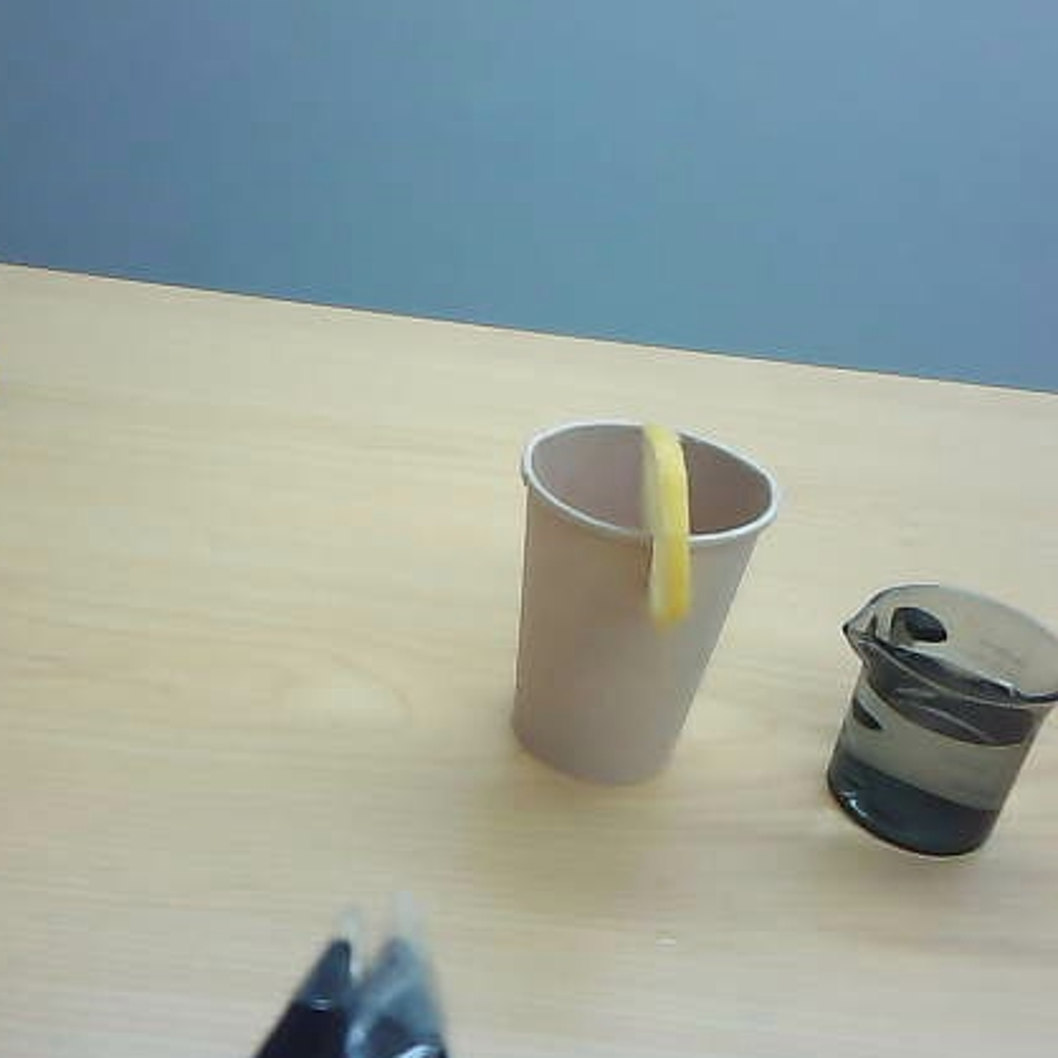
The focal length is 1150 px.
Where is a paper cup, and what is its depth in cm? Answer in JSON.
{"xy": [618, 606], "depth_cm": 30.5}
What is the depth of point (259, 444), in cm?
52.3
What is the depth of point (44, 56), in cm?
64.7
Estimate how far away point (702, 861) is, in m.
0.324
